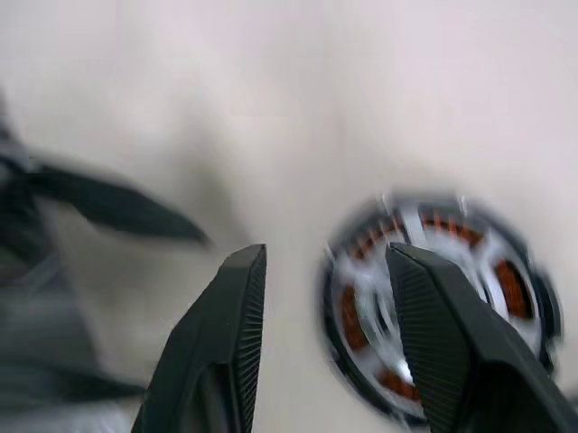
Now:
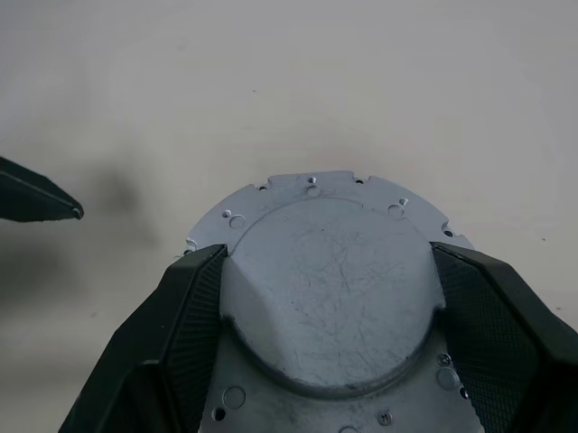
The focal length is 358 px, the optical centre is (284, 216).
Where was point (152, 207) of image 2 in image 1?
[259, 192]
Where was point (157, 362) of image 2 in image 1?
on the gripper
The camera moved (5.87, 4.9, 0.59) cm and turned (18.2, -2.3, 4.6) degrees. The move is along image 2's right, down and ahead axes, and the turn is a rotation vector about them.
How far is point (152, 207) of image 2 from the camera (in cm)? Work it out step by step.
Match in image 1: (259, 192)
Lens distortion: small
Corrected for the turn = (259, 192) rotated by (-18.2, 2.3, -4.6) degrees = (276, 309)
Disparity in x = 276 - 152 = 124 px
Pixels from centre = 276 - 284 = -8 px
Depth = (focal length * move right - pixels from centre * move ahead) / disparity = (358 * 5.87 - (-8) * 0.59) / 124 = (2101.46 - (-4.72)) / 124 = 2106.18 / 124 = 17.0 cm
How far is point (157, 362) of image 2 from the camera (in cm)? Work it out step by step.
Match in image 1: it moves with the camera, so can't triangulate
Depth by eye ≈ 5.7 cm
